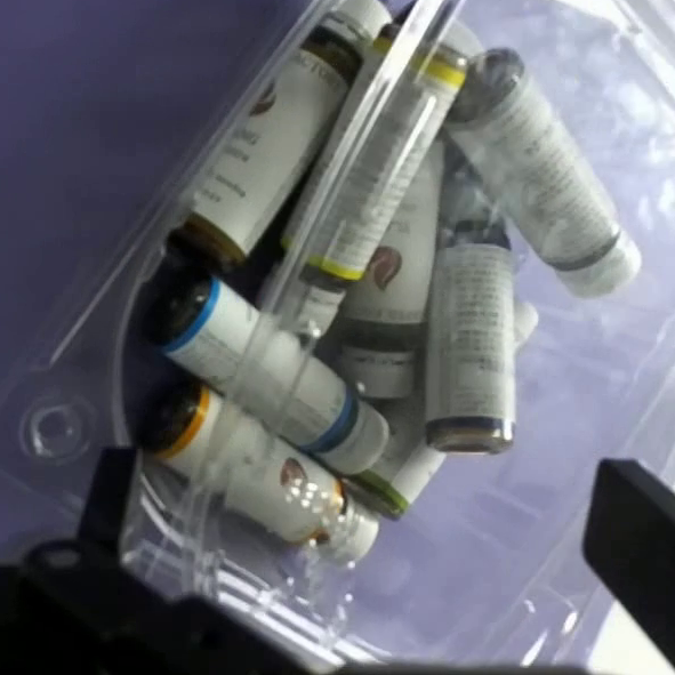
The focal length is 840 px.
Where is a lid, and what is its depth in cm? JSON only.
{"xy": [602, 278], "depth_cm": 24.1}
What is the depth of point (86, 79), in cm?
21.2
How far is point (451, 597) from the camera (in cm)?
30.2
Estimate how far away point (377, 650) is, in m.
0.29
